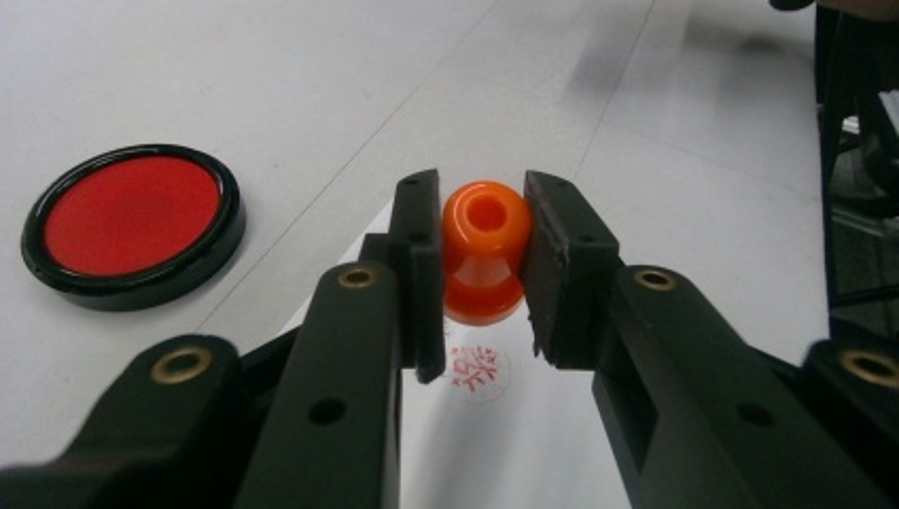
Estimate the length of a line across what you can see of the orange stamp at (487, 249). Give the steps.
True size ≈ 3.2 cm
Edge pixels: (487, 181), (487, 323)
Size in the image = 323 - 181 = 142 px
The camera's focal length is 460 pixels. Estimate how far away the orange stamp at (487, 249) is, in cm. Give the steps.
Distance from the camera = focal length * true size / size in the image = 460 * 3.2 / 142 = 10.4 cm
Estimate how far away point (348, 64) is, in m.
0.244
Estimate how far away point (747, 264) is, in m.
0.187
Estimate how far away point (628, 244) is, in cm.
18.7
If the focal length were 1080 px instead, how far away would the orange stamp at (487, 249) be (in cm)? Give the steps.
Distance from the camera = focal length * true size / size in the image = 1080 * 3.2 / 142 = 24.3 cm
